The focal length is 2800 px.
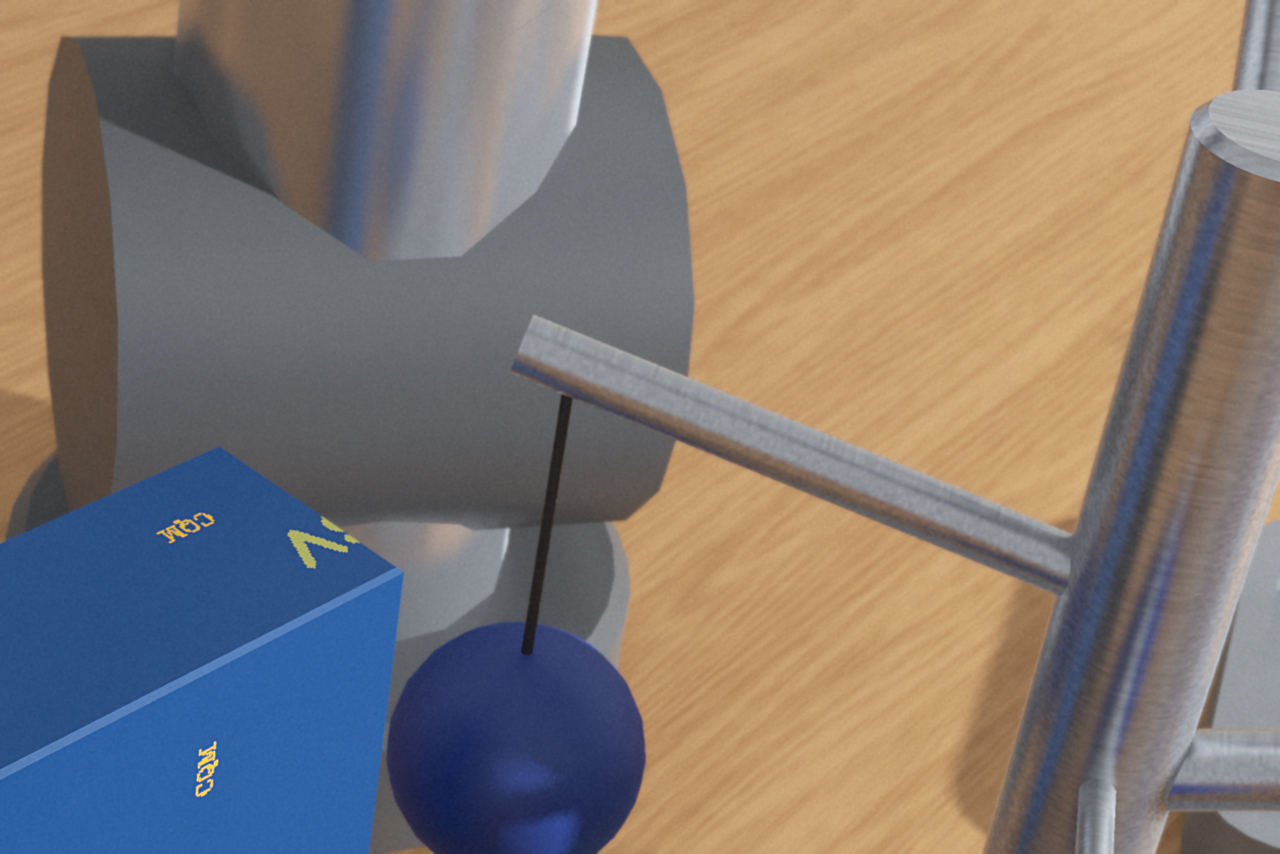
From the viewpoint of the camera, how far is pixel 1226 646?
2.154 feet

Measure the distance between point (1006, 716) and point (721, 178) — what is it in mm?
251

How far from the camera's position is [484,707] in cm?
44.4

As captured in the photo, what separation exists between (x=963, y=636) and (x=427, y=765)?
24.3 cm

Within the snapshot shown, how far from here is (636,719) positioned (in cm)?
45.7

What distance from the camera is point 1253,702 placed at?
0.63m

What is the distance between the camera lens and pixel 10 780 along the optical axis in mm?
342

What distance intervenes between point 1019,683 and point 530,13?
0.23 m

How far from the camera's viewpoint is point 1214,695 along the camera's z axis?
64.6 cm

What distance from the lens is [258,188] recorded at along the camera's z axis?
51.1 centimetres

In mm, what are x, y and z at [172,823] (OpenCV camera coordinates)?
(-62, 53, 373)

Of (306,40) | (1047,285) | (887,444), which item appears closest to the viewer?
(306,40)

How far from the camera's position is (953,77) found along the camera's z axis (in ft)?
3.02

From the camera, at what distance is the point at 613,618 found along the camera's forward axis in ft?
1.95

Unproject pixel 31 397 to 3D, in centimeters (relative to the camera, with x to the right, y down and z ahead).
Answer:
(-15.0, -0.7, 68.9)

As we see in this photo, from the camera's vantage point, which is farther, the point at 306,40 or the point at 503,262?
the point at 503,262

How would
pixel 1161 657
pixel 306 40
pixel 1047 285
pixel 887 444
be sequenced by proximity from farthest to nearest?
1. pixel 1047 285
2. pixel 887 444
3. pixel 306 40
4. pixel 1161 657

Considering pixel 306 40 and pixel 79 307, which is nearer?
pixel 306 40

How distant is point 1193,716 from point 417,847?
0.648 feet

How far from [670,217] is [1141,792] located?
161mm

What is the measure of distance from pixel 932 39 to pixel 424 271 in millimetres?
458

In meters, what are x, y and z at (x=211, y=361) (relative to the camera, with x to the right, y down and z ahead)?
(-0.078, -0.012, 0.509)
